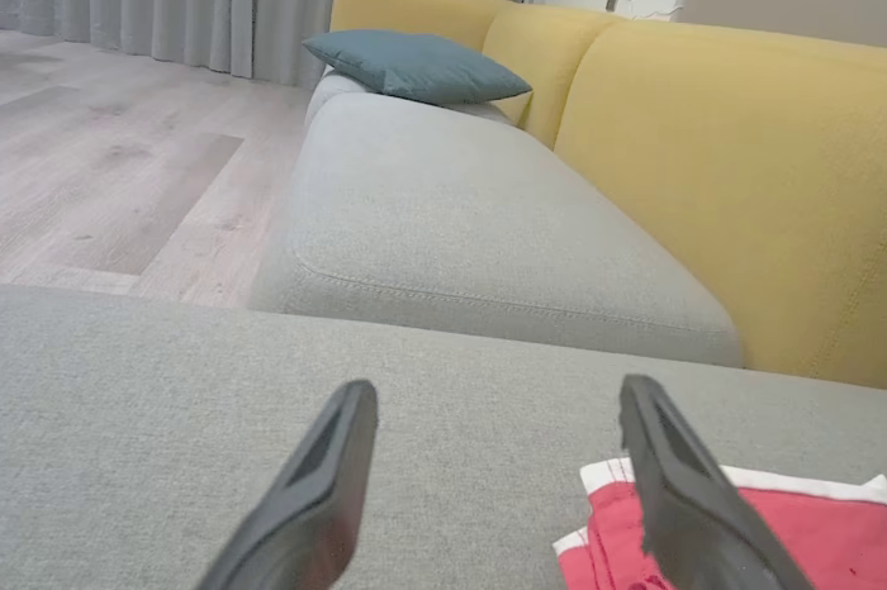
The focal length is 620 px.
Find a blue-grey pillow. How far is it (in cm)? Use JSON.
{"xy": [418, 67], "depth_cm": 158.7}
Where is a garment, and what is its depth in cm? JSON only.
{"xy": [834, 520], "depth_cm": 24.3}
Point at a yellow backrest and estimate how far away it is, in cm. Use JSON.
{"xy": [868, 185], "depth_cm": 65.1}
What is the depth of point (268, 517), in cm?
7.6
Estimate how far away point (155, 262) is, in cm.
123.0
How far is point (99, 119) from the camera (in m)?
2.004
